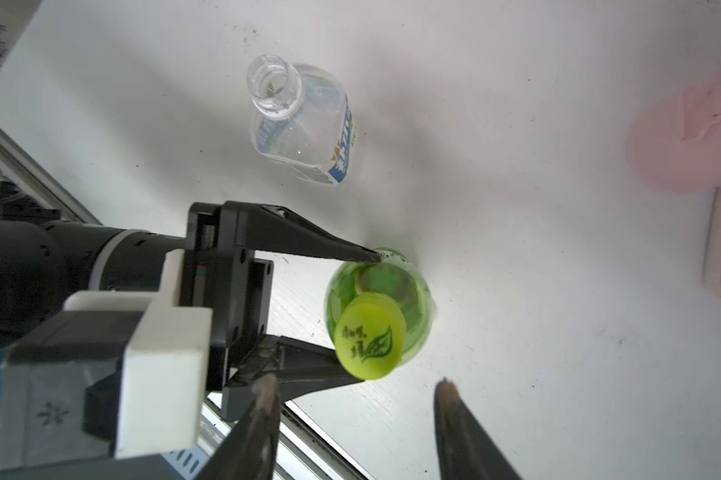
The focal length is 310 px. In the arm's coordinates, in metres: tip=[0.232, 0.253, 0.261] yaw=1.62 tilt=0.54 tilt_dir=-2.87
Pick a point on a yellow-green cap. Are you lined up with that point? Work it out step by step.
Yellow-green cap: at (368, 343)
Where the gripper would land: (383, 288)
Offset right in the picture ~ 0.002 m
Offset up in the picture ~ 0.007 m (as if seen from straight overhead; perspective puts the point's pixel below the landing spot)
Picture right, in the arm's axes = (cos(yaw), sin(yaw)) = (cos(1.62), sin(1.62)) = (-0.049, 0.999)
Picture up, in the arm's axes = (-sin(yaw), cos(yaw)) = (-0.999, -0.049)
Move = offset right * picture right + offset up * picture up = 0.002 * (-0.049, 0.999) + 0.007 * (-0.999, -0.049) = (-0.007, 0.002) m
Goal = tip + move = (0.232, 0.253) + (-0.007, 0.002) = (0.225, 0.255) m
Distance to move = sqrt((-0.007)**2 + 0.002**2) = 0.007 m
Lined up (within 0.02 m)? 0.007 < 0.02, so yes
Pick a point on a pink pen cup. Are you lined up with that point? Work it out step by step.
Pink pen cup: at (707, 139)
Where the gripper would land: (383, 288)
Offset right in the picture ~ 0.270 m
Offset up in the picture ~ 0.129 m
Picture right, in the arm's axes = (cos(yaw), sin(yaw)) = (cos(1.62), sin(1.62)) = (-0.049, 0.999)
Picture up, in the arm's axes = (-sin(yaw), cos(yaw)) = (-0.999, -0.049)
Move = offset right * picture right + offset up * picture up = 0.270 * (-0.049, 0.999) + 0.129 * (-0.999, -0.049) = (-0.142, 0.263) m
Goal = tip + move = (0.232, 0.253) + (-0.142, 0.263) = (0.090, 0.516) m
Distance to move = sqrt((-0.142)**2 + 0.263**2) = 0.299 m
Lined up (within 0.02 m)? 0.299 >= 0.02, so no
